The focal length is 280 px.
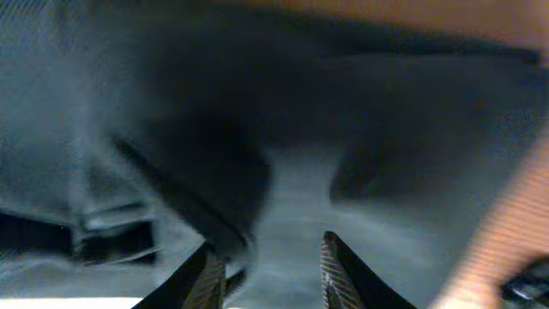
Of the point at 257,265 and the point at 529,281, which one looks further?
the point at 529,281

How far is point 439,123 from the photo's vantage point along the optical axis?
12.7 cm

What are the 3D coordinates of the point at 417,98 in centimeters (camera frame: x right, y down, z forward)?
(6.3, -2.4, 11.9)

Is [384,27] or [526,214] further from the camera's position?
[526,214]

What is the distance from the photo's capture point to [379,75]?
0.112 metres

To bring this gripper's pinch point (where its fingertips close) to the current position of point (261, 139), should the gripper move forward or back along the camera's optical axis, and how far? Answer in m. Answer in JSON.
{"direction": "forward", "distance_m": 0.025}

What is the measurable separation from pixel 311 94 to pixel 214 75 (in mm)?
39

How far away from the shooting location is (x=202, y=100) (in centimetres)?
10.8

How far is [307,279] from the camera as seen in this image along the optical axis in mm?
176

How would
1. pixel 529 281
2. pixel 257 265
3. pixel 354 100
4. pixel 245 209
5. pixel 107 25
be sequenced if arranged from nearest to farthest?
pixel 107 25 < pixel 354 100 < pixel 245 209 < pixel 257 265 < pixel 529 281

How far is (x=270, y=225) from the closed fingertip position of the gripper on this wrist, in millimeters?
53

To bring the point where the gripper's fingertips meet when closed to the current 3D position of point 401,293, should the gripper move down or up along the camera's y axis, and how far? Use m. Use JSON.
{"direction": "down", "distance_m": 0.065}

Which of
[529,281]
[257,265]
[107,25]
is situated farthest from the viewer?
[529,281]

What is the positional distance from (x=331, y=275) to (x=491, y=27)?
0.112 m

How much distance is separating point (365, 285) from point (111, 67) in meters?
0.104

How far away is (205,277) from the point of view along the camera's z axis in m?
0.069

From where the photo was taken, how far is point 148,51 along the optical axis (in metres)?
0.097

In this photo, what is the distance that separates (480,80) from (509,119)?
0.098ft

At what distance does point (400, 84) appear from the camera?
11.5cm

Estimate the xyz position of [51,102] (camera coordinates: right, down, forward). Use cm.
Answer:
(-8.0, -1.8, 10.1)

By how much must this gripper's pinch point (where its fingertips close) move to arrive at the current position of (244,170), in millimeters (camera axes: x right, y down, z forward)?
(-12, -27, 33)

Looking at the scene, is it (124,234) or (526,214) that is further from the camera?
(526,214)

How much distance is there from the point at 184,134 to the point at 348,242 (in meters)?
0.112

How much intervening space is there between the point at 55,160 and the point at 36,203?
2.6cm

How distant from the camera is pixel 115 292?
0.157m

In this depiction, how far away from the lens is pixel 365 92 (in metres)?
0.115

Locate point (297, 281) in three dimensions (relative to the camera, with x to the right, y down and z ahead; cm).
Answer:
(1.6, 8.1, 17.6)
